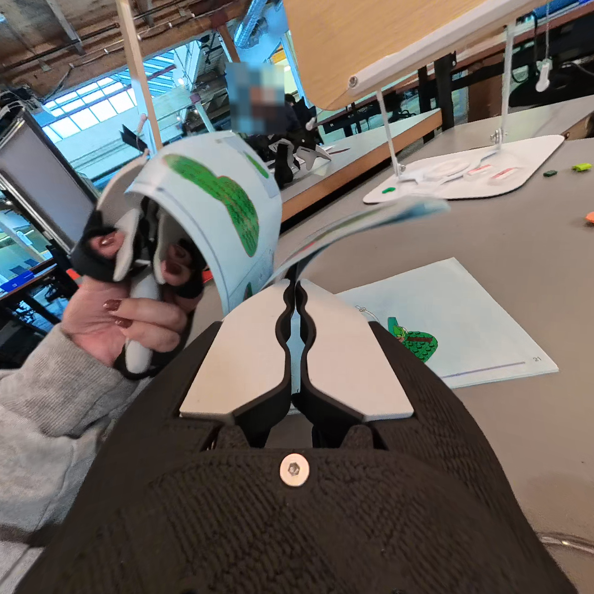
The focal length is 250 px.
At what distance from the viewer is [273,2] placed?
4882 mm

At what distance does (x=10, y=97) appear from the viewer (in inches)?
145.30

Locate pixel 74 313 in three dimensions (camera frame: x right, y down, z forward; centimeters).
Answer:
(-16.5, 1.2, 18.4)

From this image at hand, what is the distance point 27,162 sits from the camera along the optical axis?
66.7 centimetres

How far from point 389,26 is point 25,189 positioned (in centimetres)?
98.7

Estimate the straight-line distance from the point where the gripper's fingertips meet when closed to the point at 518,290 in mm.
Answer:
166

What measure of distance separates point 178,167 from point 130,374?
16.3 cm

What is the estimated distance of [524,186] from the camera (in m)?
0.278

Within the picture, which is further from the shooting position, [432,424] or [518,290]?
[518,290]

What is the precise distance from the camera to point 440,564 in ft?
0.127

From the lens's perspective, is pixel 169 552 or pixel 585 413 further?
pixel 585 413

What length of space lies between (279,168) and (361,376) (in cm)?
61.8

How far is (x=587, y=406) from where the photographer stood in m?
0.118

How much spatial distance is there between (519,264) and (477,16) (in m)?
0.266

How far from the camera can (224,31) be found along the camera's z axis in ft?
15.625

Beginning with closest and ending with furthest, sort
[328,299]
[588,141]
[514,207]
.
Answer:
1. [328,299]
2. [514,207]
3. [588,141]

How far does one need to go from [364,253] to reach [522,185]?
0.185 metres

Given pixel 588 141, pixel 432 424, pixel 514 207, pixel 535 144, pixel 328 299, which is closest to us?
pixel 432 424

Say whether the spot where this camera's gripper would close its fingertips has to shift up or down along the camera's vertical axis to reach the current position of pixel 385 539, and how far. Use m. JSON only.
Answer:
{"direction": "down", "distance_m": 0.048}

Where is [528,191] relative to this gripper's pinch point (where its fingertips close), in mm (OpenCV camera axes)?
(249, -105, 123)

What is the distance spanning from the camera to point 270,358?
0.080 metres

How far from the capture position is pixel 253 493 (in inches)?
1.83

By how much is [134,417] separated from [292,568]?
4.9cm

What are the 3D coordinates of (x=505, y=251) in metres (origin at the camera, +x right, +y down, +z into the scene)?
(0.180, -0.039, 0.216)

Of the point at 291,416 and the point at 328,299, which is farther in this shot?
the point at 291,416

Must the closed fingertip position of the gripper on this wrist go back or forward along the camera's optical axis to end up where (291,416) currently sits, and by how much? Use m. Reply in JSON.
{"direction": "forward", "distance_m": 0.033}

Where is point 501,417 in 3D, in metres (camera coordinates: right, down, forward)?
(0.105, 0.062, 0.128)
